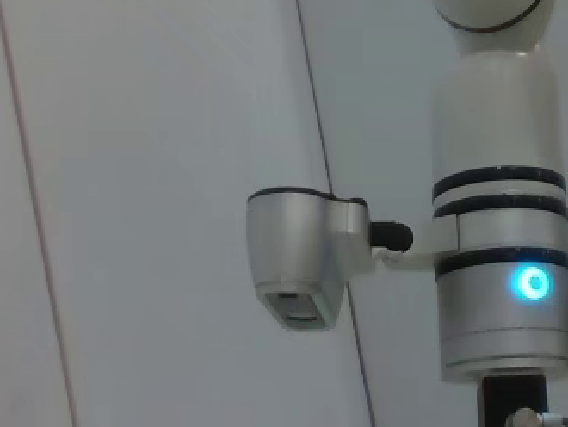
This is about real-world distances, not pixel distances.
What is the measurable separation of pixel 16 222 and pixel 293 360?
1.007 ft

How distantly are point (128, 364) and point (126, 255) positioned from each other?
0.229 ft

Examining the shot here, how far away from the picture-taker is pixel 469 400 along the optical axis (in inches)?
34.80

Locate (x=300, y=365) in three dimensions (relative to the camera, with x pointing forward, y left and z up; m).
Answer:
(0.846, -0.013, -0.124)

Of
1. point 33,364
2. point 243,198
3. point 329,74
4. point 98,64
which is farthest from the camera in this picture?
point 329,74

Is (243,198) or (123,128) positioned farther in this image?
(243,198)

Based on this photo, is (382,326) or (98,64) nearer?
(98,64)

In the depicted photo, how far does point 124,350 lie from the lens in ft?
2.156

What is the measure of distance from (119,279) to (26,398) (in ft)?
0.373

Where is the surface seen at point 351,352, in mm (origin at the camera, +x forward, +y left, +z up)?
(930, -61, -124)

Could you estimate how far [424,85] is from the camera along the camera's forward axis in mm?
898

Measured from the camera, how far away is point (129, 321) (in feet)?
2.191

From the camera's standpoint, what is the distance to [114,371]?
64.5 cm

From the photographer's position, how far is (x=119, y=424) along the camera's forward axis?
0.640 meters

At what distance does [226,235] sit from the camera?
78.5 cm

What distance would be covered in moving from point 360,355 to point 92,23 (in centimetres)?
39.8

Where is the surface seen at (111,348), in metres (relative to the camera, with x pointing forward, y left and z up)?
(0.646, 0.105, -0.083)

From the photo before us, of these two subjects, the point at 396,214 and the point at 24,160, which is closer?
the point at 24,160

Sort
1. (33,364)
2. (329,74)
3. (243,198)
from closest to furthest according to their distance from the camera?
(33,364) < (243,198) < (329,74)

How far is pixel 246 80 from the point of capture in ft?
2.818

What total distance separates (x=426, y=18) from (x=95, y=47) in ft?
1.051

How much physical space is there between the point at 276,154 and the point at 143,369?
0.267 m

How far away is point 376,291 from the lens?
0.924 meters
